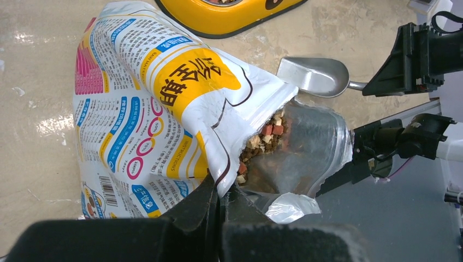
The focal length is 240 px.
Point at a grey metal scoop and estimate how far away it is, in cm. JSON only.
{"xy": [319, 75], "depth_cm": 47.8}
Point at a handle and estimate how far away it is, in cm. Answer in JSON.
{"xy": [356, 85], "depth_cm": 47.0}
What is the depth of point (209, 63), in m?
0.16
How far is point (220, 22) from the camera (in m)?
0.41
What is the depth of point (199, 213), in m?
0.08
